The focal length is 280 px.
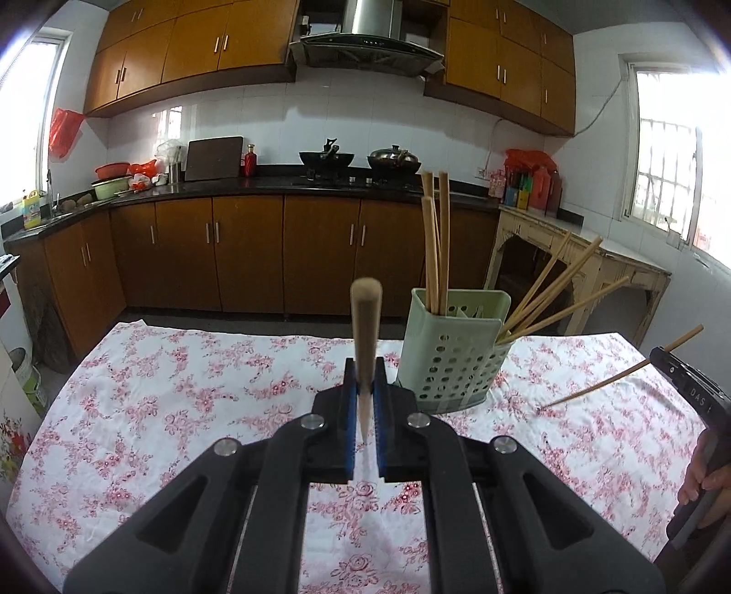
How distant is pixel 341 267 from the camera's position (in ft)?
4.839

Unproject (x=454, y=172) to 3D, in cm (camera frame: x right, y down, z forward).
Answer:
(65.2, -91.1, 182.8)

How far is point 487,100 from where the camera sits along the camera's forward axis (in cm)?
134.9

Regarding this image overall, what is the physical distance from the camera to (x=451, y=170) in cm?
182.0

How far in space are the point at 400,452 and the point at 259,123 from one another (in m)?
2.021

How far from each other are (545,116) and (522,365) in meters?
1.908

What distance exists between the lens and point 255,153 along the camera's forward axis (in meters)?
1.609

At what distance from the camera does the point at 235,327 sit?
1.465 metres

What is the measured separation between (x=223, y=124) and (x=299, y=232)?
42.72 inches

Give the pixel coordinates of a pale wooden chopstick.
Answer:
(365, 329)

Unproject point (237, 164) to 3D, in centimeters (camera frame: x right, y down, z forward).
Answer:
(-84.0, -88.5, 156.9)

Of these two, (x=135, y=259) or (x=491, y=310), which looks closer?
(x=491, y=310)

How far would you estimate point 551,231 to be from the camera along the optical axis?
970 mm

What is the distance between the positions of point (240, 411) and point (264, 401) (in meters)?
0.034

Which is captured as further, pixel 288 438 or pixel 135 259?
pixel 135 259

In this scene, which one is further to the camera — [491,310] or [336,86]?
[336,86]

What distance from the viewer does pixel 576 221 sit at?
1528 mm

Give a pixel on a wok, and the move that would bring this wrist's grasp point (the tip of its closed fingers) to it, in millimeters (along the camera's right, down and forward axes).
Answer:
(327, 157), offset (-195, -766, 1197)

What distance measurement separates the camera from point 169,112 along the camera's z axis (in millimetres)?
1336
